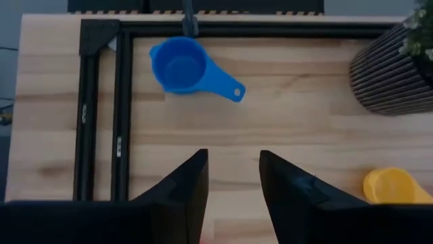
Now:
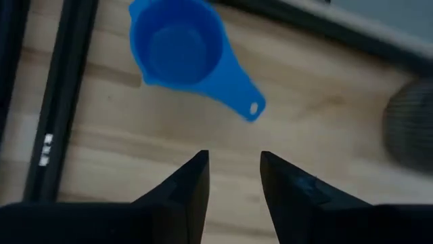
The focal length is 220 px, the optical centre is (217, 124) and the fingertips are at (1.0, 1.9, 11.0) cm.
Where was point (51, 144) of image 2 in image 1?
[121, 143]
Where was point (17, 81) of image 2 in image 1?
[98, 114]
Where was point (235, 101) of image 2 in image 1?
[222, 90]
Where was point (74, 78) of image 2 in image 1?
[126, 103]
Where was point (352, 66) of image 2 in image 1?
[311, 49]
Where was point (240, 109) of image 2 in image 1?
[227, 95]
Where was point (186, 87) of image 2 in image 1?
[189, 88]
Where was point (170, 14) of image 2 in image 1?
[172, 51]
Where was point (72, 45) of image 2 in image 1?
[123, 84]
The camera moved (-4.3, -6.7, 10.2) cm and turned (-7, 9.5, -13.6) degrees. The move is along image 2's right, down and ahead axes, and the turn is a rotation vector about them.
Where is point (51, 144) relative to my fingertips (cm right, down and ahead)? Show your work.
In image 1: (121, 143)
Lens distortion: small
Corrected for the turn = (121, 143) rotated by (7, -9.5, 13.6) degrees = (75, 87)
Parallax in y = 87 - 144 = -57 px
Pixels from centre = 87 - 124 = -37 px
Depth = (focal length · move down - pixels from centre · move ahead) / parallax = (220 · (-6.7) - (-37) · 10.2) / (-57) = (-1474 - (-377.4)) / (-57) = -1096.6 / (-57) = 19.2 cm
Right of the camera ≈ -14.8 cm
Down from the camera ≈ 1.7 cm
Offset = (right, down, depth) - fingertips = (-14.8, 1.7, 19.2) - (1.0, 1.9, 11.0) = (-15.8, -0.2, 8.2) cm
Between the fingers? no
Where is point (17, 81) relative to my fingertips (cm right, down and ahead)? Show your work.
In image 1: (98, 114)
Lens distortion: small
Corrected for the turn = (98, 114) rotated by (7, -9.5, 13.6) degrees = (53, 48)
Parallax in x = 53 - 17 = 36 px
Pixels from centre = 53 - 217 = -164 px
Depth = (focal length · move right - pixels from centre · move ahead) / parallax = (220 · (-4.3) - (-164) · 10.2) / 36 = (-946 - (-1672.8)) / 36 = 726.8 / 36 = 20.2 cm
Right of the camera ≈ -18.7 cm
Down from the camera ≈ -3.9 cm
Offset = (right, down, depth) - fingertips = (-18.7, -3.9, 20.2) - (1.0, 1.9, 11.0) = (-19.7, -5.8, 9.2) cm
Between the fingers? no
